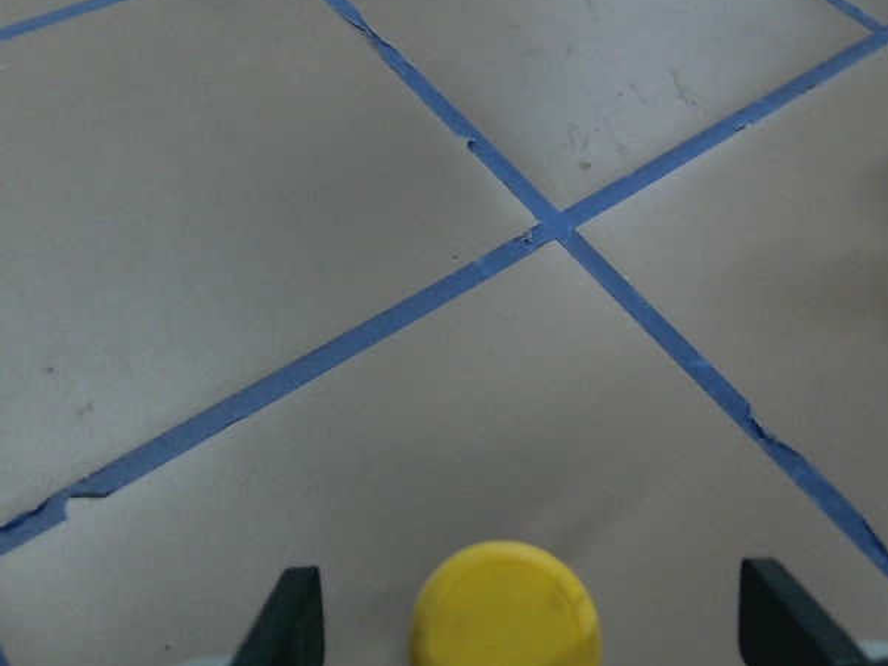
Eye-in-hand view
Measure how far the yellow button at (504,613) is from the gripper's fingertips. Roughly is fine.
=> Roughly 3 centimetres
